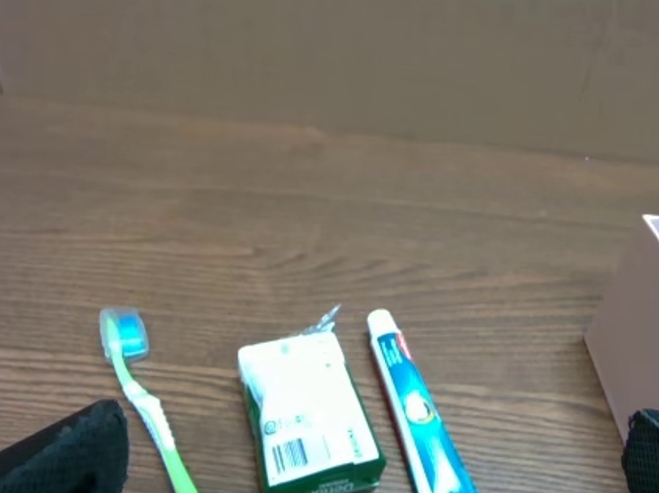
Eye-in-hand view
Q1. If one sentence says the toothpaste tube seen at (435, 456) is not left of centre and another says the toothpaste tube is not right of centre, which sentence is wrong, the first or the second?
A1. the second

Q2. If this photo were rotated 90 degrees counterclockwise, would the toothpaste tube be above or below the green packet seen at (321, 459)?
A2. above

